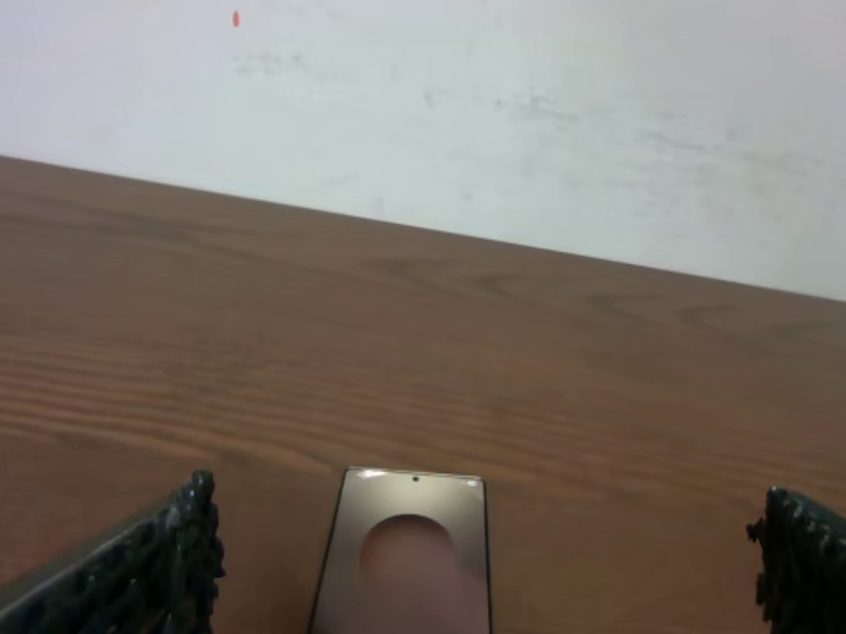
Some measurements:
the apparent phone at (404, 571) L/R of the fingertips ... left
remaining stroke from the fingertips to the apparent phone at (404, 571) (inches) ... 4.7
